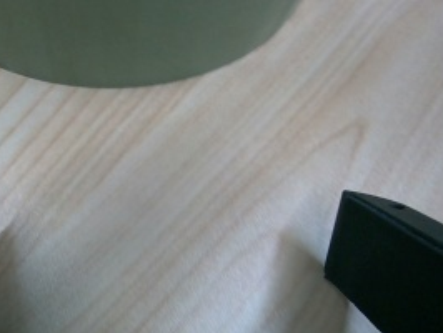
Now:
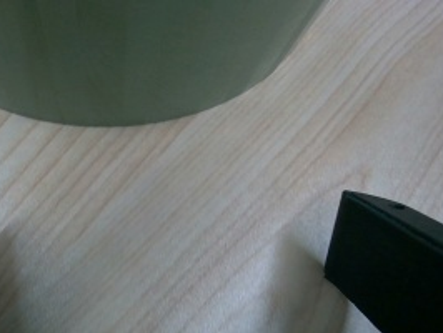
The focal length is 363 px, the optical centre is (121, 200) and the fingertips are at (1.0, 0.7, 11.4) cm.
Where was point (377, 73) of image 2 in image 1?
[372, 35]
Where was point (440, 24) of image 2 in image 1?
out of view
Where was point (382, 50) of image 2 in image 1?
[375, 15]
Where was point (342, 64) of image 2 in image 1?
[338, 28]
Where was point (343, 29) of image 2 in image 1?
out of view
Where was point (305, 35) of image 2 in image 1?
[303, 3]
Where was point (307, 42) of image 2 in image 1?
[304, 8]
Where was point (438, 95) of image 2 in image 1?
[429, 54]
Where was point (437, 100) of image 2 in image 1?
[427, 59]
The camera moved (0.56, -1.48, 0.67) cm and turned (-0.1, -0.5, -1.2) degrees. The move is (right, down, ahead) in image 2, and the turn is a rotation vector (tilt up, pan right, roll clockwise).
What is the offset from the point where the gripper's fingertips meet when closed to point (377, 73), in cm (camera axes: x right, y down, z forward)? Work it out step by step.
Same point in image 1: (372, 35)
Lens distortion: small
Without the rotation = (372, 35) rotated by (0.1, 0.5, 1.2) degrees = (380, 39)
Shift in y = 39 - 73 = -34 px
Pixels from centre = 39 - 200 = -161 px
Depth = (focal length * move down - pixels from centre * move ahead) / shift = (363 * (-1.48) - (-161) * 0.67) / (-34) = (-537.24 - (-107.87)) / (-34) = -429.37 / (-34) = 12.6 cm
Right of the camera = (x - centre x) * depth / focal length = (377 - 121) * 12.6 / 363 = 8.9 cm
Down from the camera = (y - centre y) * depth / focal length = (73 - 200) * 12.6 / 363 = -4.4 cm
From the fingertips = (right, down, depth) - fingertips = (8.9, -4.4, 12.6) - (1.0, 0.7, 11.4) = (7.9, -5.1, 1.2) cm
If I closed now, would that point be between the fingertips? no
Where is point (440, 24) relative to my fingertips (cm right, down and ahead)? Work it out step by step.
Same point in image 1: out of view, so can't triangulate
Depth by eye: about 13.5 cm
Right of the camera = (x - centre x) * depth / focal length = (440 - 121) * 13.5 / 363 = 11.9 cm
Down from the camera = (y - centre y) * depth / focal length = (24 - 200) * 13.5 / 363 = -6.5 cm
From the fingertips = (right, down, depth) - fingertips = (11.9, -6.5, 13.5) - (1.0, 0.7, 11.4) = (10.9, -7.2, 2.1) cm
If I closed now, would that point be between the fingertips? no
